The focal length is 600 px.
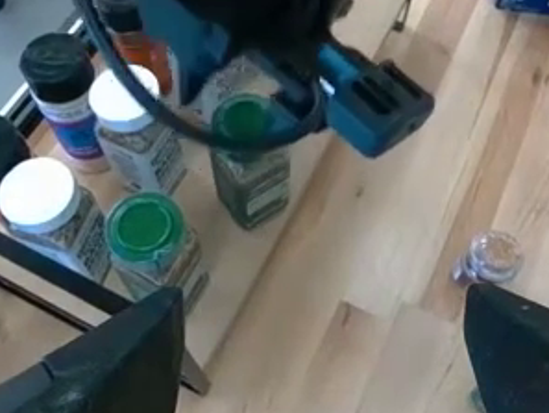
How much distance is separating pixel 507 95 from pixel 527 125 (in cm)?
3.6

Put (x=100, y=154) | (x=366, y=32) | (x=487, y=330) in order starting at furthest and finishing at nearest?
(x=366, y=32) > (x=100, y=154) > (x=487, y=330)

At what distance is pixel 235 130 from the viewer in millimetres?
343

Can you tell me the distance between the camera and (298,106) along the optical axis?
29.5 cm

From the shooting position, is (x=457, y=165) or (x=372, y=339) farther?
(x=457, y=165)

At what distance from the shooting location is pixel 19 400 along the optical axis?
0.065 metres

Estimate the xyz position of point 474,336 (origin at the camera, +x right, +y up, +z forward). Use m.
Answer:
(0.035, -0.023, 0.105)

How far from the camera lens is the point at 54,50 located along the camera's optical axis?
0.384m

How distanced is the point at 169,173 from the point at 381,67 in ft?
0.663

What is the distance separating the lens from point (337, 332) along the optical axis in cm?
45.9

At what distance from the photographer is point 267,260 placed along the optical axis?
48.6cm

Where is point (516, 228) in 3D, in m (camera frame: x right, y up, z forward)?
(0.201, -0.018, 0.499)

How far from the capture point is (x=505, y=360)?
9.2cm

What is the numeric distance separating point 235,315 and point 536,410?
35.5 centimetres

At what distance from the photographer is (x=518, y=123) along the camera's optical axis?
0.547 metres

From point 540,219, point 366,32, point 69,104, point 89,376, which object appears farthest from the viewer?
point 366,32

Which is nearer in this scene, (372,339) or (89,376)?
(89,376)

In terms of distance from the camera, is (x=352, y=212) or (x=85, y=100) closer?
(x=85, y=100)

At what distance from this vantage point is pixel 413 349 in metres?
0.453

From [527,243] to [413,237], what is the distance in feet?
0.307

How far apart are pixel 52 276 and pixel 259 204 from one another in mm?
167

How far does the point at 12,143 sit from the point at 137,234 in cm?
10.0

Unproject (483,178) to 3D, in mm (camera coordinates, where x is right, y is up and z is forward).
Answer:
(181, 24, 521)
